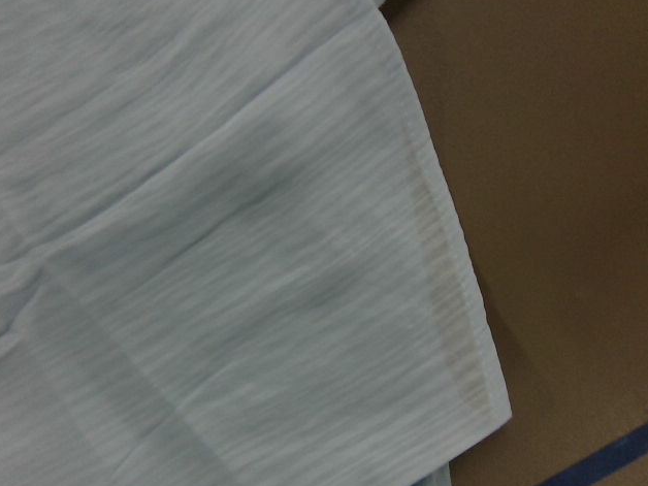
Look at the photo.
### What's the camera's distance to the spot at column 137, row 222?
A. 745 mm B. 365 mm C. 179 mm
C

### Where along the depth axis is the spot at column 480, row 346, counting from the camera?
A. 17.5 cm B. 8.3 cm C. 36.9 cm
A

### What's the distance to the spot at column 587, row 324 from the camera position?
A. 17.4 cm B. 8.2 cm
A

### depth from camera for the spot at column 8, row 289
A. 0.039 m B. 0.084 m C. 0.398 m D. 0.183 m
D

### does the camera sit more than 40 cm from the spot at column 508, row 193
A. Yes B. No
B

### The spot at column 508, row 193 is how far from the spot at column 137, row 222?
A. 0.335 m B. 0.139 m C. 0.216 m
B

